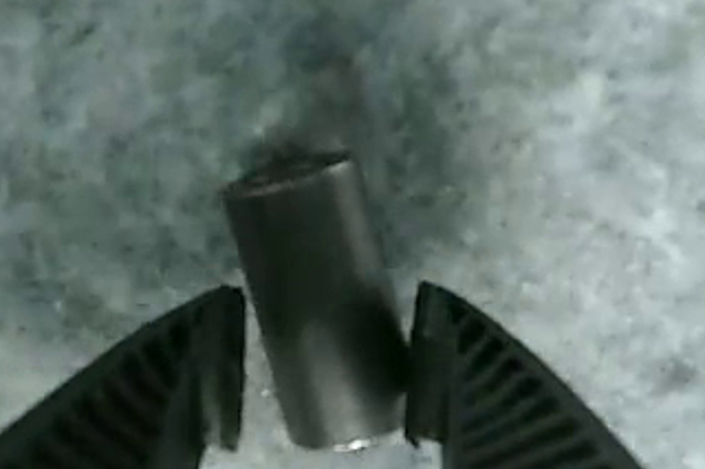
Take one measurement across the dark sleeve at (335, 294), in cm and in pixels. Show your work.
Actual size ≈ 1.5 cm
Edges: (259, 316), (388, 280)
Apparent size = √((388 - 259)² + (316 - 280)²) = 134 px
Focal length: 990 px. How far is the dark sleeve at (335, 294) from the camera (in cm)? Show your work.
Distance = focal length · actual size / apparent size = 990 · 1.5 / 134 = 11.1 cm
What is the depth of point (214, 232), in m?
0.128
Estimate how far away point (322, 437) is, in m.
0.116
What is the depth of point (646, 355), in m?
0.140
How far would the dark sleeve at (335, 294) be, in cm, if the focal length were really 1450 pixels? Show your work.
Distance = focal length · actual size / apparent size = 1450 · 1.5 / 134 = 16.2 cm
